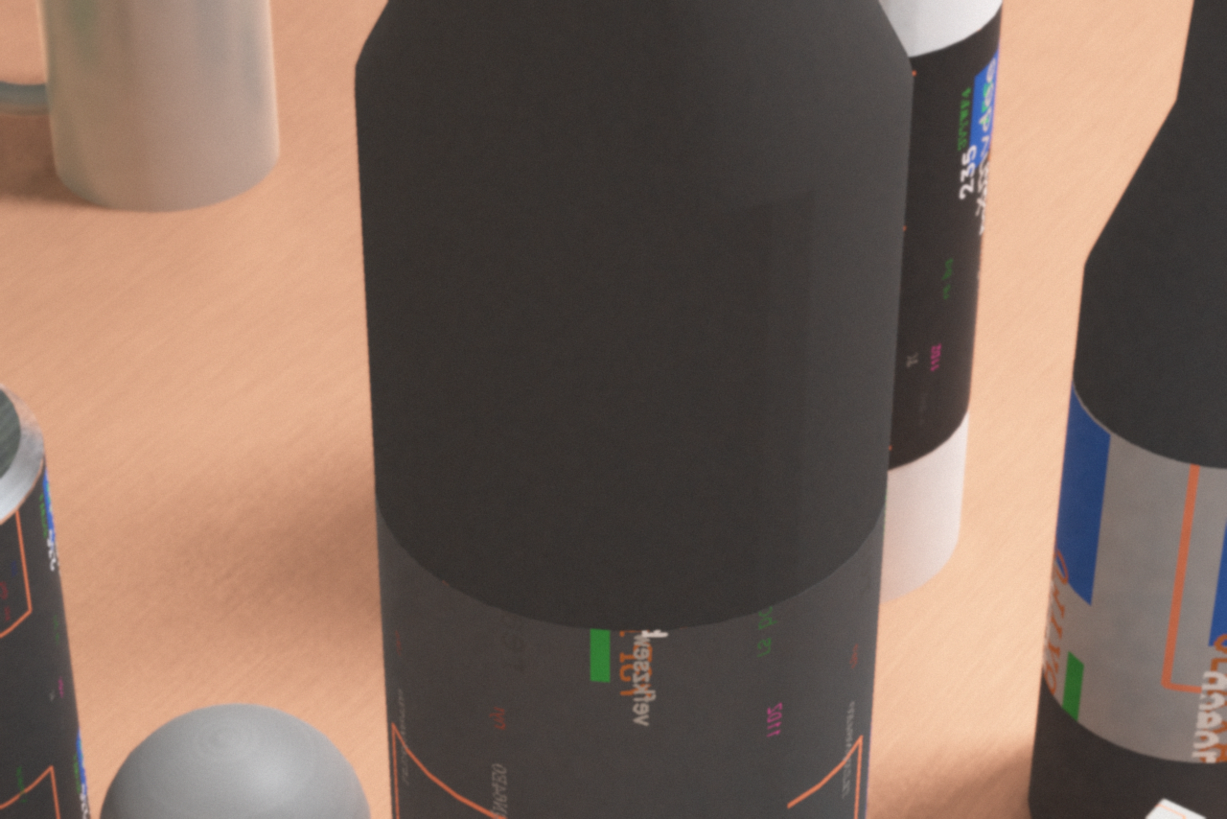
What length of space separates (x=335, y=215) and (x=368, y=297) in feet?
1.310

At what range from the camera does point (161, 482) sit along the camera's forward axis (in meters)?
0.792

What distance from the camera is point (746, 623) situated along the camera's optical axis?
504 millimetres

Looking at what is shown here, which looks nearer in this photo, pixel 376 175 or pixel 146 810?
pixel 376 175

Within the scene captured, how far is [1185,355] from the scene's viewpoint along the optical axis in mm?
592

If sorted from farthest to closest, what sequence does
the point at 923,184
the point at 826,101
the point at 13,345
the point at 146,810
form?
the point at 13,345, the point at 923,184, the point at 146,810, the point at 826,101

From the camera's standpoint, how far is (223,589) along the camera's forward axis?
75.7 centimetres

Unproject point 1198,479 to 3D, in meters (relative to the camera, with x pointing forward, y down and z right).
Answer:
(0.606, 0.014, 0.114)

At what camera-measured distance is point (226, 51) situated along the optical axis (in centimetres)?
87.9

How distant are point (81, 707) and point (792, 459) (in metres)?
0.283

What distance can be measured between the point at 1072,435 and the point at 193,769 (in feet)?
0.619

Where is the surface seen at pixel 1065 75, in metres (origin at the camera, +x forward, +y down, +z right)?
(0.966, -0.104, 0.140)

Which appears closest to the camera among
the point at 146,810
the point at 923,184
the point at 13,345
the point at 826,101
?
the point at 826,101

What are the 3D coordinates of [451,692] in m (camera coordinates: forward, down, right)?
(0.522, 0.047, -0.027)

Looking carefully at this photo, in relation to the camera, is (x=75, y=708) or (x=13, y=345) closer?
(x=75, y=708)

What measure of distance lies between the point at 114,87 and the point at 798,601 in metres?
0.424

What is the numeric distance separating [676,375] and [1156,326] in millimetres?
155

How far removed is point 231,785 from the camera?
2.029ft

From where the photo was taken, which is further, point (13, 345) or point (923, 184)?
point (13, 345)

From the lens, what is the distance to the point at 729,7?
454 millimetres

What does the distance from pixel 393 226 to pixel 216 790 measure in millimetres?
179

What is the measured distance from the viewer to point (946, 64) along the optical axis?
26.46 inches

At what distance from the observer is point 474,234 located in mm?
465
